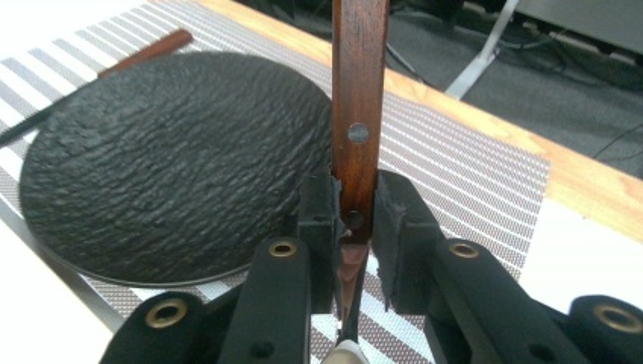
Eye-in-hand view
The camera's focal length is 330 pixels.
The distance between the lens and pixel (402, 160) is 26.0cm.
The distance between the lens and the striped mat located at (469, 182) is 25.0cm.
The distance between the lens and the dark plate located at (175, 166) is 23.0cm.
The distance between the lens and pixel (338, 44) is 7.8cm.
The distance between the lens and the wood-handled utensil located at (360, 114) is 8.0cm.
